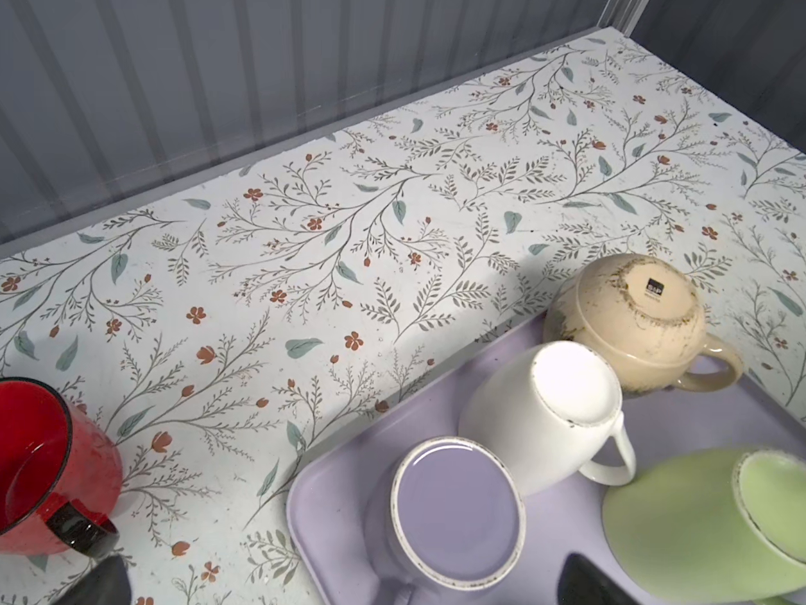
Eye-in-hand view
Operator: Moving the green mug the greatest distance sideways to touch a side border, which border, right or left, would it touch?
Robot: left
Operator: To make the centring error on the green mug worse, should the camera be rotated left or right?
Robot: left
